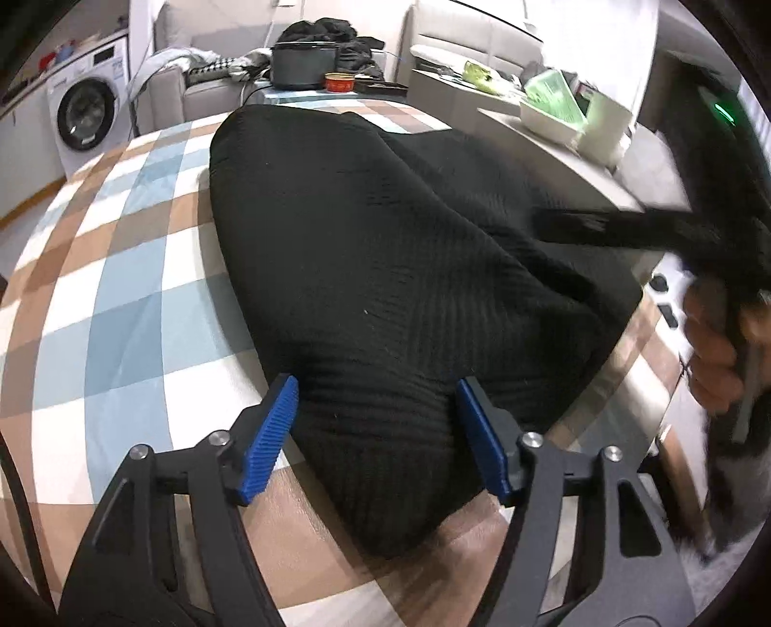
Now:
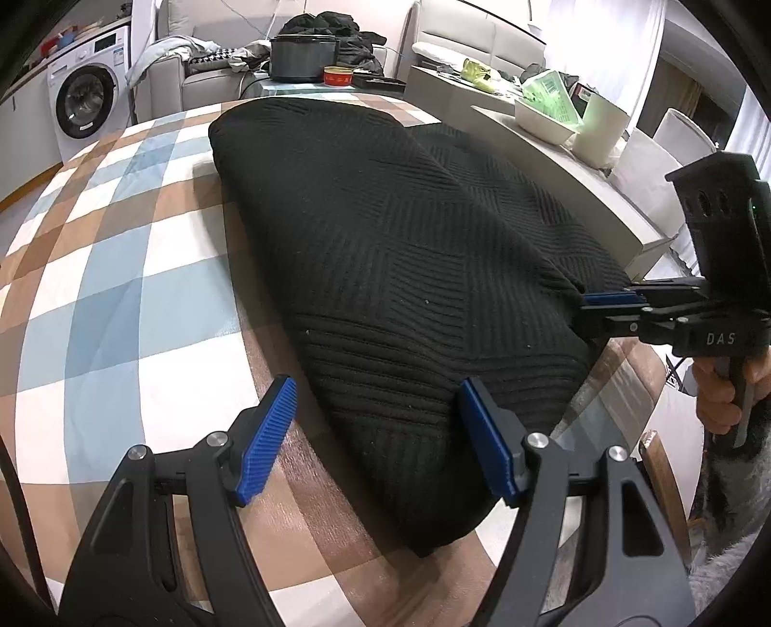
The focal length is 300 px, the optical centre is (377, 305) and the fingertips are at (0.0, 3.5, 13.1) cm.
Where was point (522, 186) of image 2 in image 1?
[529, 190]
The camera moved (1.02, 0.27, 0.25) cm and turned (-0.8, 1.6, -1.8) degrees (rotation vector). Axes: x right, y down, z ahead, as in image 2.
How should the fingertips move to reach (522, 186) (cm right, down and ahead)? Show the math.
Same point in image 1: (529, 190)
Lens distortion: too large to triangulate
Depth ≈ 27.6 cm
Right of the camera ≈ 15.6 cm
Down from the camera ≈ -12.7 cm
From the fingertips = (right, down, depth) − fingertips = (15.6, -12.7, 27.6) − (0.0, 3.5, 13.1) = (15.6, -16.2, 14.5) cm
Would closing now pinch that exact spot? no
